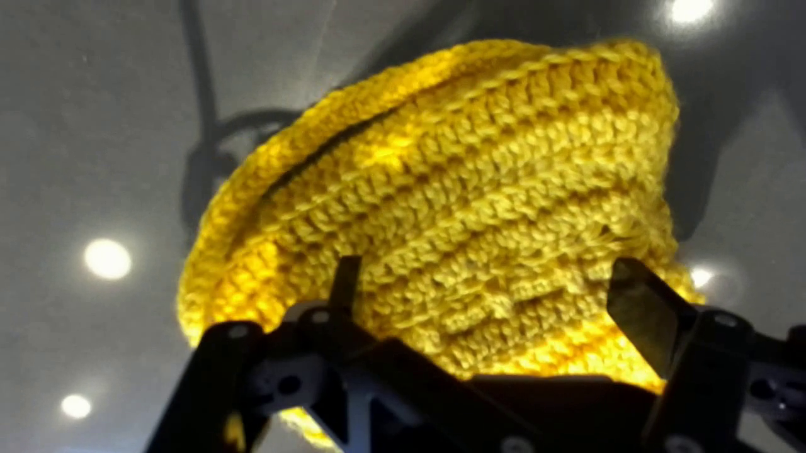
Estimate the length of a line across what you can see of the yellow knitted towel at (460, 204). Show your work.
Real size: about 15.5 cm
Edge pixels: (220, 191), (669, 216)
Size in the image = sqrt((669 - 220)^2 + (216 - 191)^2) = 450 px
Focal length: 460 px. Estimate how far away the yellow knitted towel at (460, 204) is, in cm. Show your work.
Depth = focal length * real size / size in the image = 460 * 15.5 / 450 = 15.8 cm
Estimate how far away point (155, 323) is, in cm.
21.5
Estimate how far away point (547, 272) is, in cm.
15.5
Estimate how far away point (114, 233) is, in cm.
19.9
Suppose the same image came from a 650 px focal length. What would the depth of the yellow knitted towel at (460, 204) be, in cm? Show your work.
Depth = focal length * real size / size in the image = 650 * 15.5 / 450 = 22.4 cm
